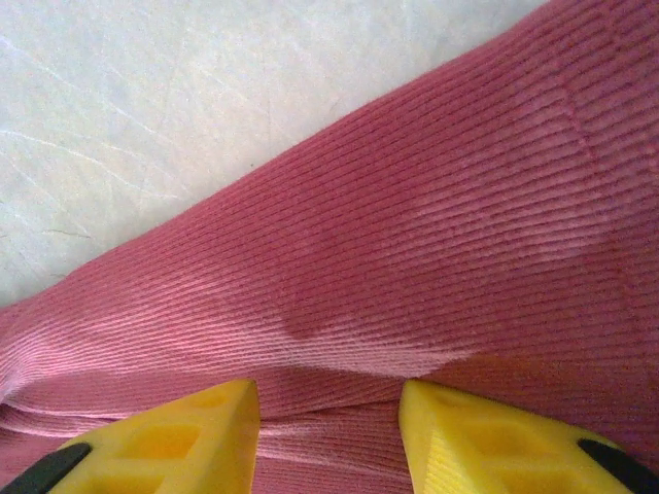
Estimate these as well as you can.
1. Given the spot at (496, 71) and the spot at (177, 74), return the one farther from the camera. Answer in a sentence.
The spot at (177, 74) is further away.
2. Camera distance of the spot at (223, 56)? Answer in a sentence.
The depth is 8.6 centimetres.
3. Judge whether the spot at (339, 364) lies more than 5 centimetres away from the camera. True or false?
true
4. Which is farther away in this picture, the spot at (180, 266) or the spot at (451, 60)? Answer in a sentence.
The farther one is the spot at (180, 266).
